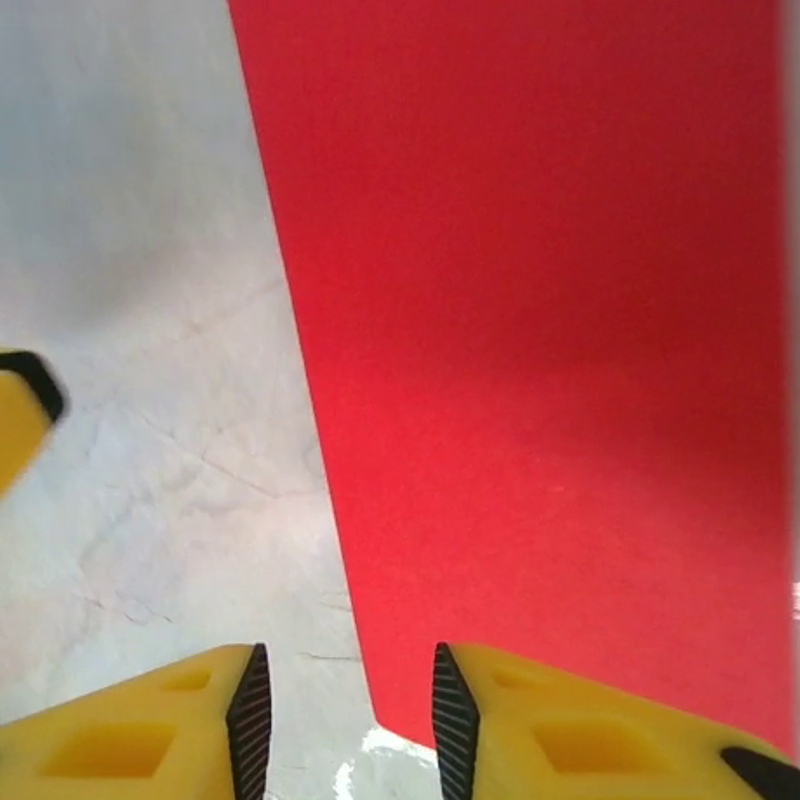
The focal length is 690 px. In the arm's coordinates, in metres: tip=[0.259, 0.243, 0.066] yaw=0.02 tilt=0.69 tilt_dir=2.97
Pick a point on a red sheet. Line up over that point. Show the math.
Red sheet: pixel (527, 192)
Going straight down, the gripper lands at: (539, 514)
Gap right in the picture ≈ -0.007 m
Gap up in the picture ≈ 0.061 m
Picture right, in the arm's axes = (cos(yaw), sin(yaw)) = (cos(0.02), sin(0.02)) = (1.000, 0.020)
Picture up, in the arm's axes = (-sin(yaw), cos(yaw)) = (-0.020, 1.000)
Move = gap right × picture right + gap up × picture up = -0.007 × (1.000, 0.020) + 0.061 × (-0.020, 1.000) = (-0.008, 0.061) m
Goal = tip + move = (0.259, 0.243) + (-0.008, 0.061) = (0.251, 0.304) m
Length of the move = √((-0.008)² + 0.061²) = 0.062 m
Lined up before the move (within 0.02 m)? 0.062 ≥ 0.02, so no
